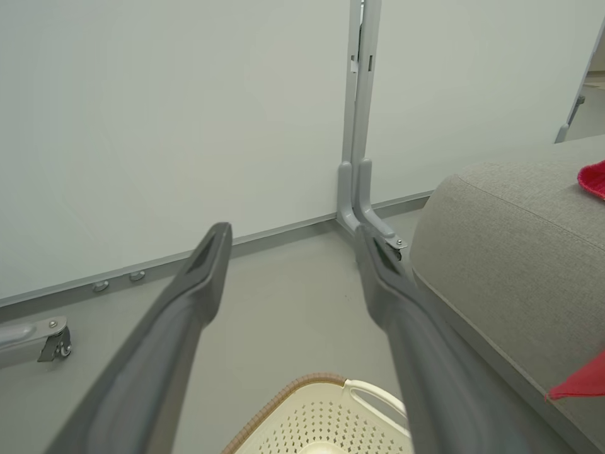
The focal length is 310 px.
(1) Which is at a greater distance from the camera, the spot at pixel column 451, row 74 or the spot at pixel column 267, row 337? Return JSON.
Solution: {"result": "spot at pixel column 451, row 74"}
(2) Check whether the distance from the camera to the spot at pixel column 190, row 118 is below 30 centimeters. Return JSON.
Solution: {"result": false}
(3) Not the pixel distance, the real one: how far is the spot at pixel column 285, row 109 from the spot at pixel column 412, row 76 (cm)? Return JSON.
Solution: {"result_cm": 36.5}
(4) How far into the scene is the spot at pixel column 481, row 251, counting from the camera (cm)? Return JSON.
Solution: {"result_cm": 49.9}
